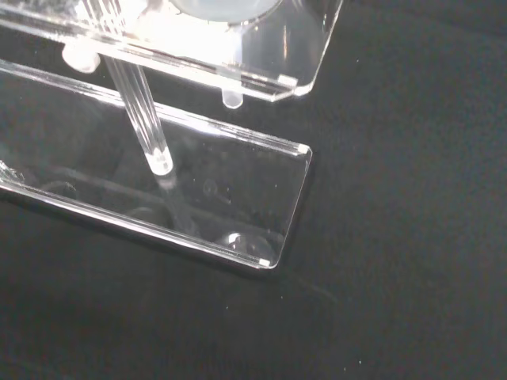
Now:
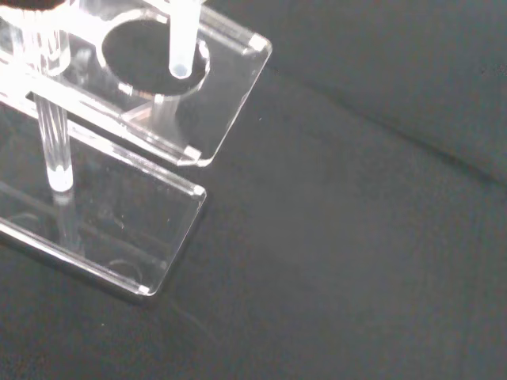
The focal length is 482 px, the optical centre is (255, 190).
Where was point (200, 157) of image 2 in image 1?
[297, 85]
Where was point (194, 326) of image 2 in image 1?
[324, 296]
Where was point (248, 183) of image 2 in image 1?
[356, 133]
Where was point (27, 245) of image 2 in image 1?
[141, 234]
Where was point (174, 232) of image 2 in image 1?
[284, 199]
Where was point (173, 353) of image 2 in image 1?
[306, 327]
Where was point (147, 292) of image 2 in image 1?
[268, 265]
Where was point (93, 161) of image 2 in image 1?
[189, 139]
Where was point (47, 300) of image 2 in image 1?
[169, 287]
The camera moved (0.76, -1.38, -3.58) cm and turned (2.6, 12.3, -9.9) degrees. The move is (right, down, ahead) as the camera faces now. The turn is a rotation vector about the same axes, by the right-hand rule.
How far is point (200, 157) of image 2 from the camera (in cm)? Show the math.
In image 1: (297, 85)
Lens distortion: small
With the camera's turn undone = (297, 85) rotated by (-2.6, -12.3, 9.9) degrees = (209, 107)
Shift in y = 107 − 157 = -50 px
Pixels from centre = 107 − 190 = -83 px
Depth = (focal length × move down − pixels from centre × move ahead) ÷ shift = (482 × (-1.38) − (-83) × (-3.58)) ÷ (-50) = (-665.16 − 297.14) ÷ (-50) = -962.3 ÷ (-50) = 19.2 cm
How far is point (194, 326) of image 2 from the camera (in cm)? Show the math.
In image 1: (324, 296)
Lens distortion: small
With the camera's turn undone = (324, 296) rotated by (-2.6, -12.3, 9.9) degrees = (199, 320)
Shift in y = 320 − 326 = -6 px, too small to triangulate
Estimated depth ≈ 35.1 cm
